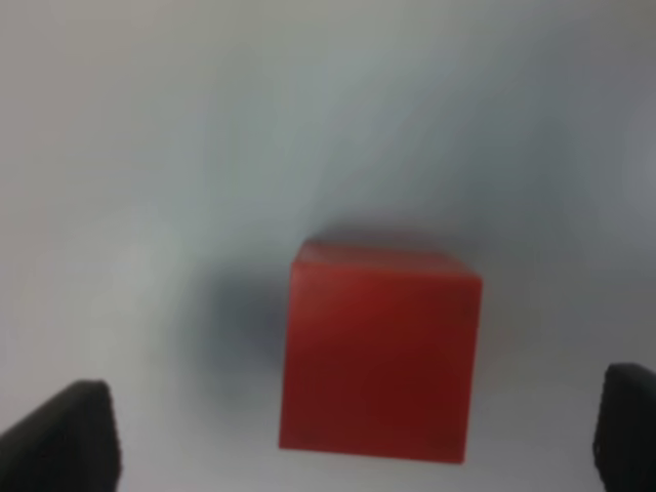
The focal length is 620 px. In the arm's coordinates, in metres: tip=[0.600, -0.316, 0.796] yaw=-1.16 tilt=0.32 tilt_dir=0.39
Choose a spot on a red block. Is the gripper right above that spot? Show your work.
Red block: at (379, 350)
Where the gripper would land: (346, 387)
Error right in the image: about 0.008 m
Error up in the image: about 0.008 m
Image right, in the arm's axes = (cos(yaw), sin(yaw)) = (cos(-1.16), sin(-1.16)) = (0.399, -0.917)
Image up, in the arm's axes = (-sin(yaw), cos(yaw)) = (0.917, 0.399)
Move = error right * image right + error up * image up = 0.008 * (0.399, -0.917) + 0.008 * (0.917, 0.399) = (0.011, -0.004) m
Goal = tip + move = (0.600, -0.316) + (0.011, -0.004) = (0.611, -0.320) m
Length of the move = sqrt(0.011^2 + (-0.004)^2) = 0.012 m
Lined up (within 0.02 m)? 0.012 < 0.02, so yes
